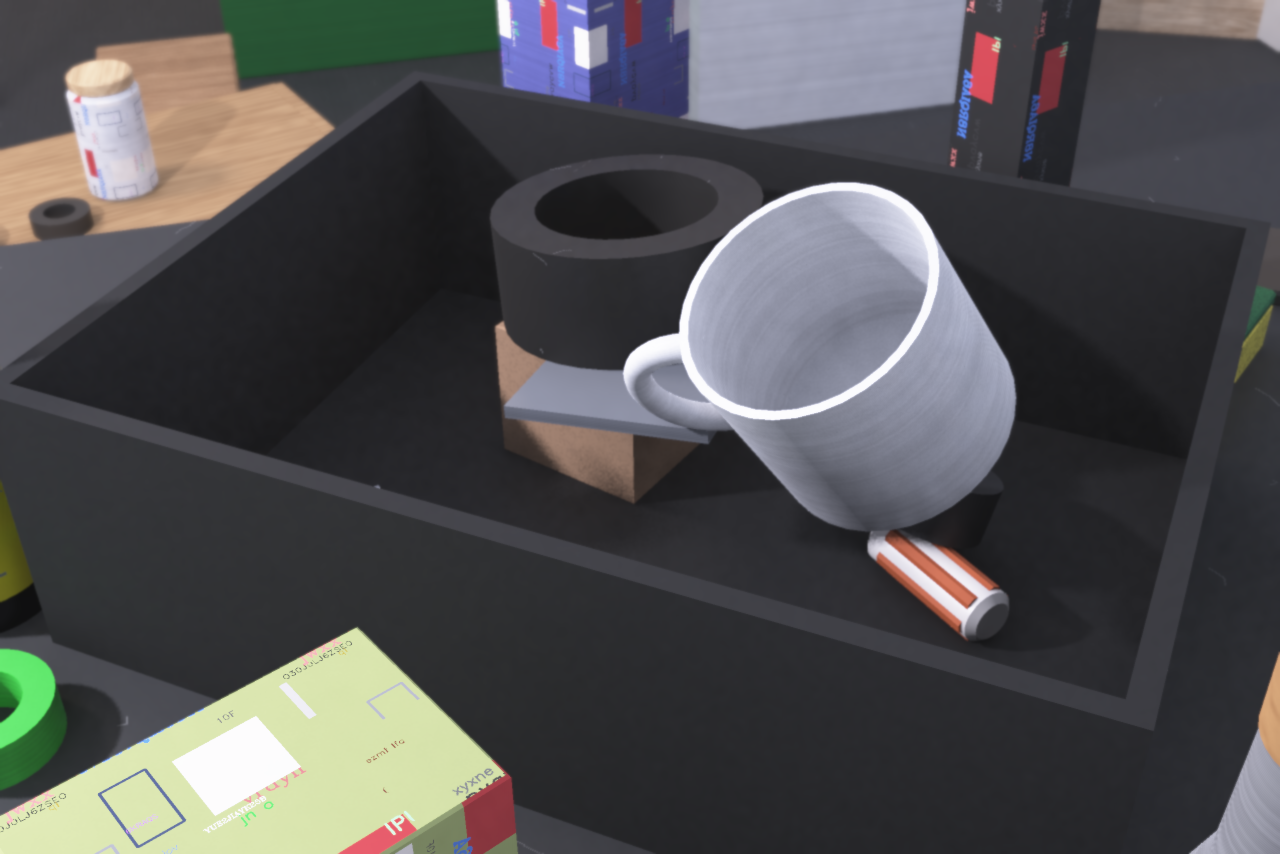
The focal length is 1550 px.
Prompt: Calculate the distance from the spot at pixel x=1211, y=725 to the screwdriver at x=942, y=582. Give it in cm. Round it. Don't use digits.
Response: Eleven centimetres

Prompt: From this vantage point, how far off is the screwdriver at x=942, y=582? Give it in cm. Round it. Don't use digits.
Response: Fifty-nine centimetres

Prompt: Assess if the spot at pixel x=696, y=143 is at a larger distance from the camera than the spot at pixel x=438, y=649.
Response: Yes

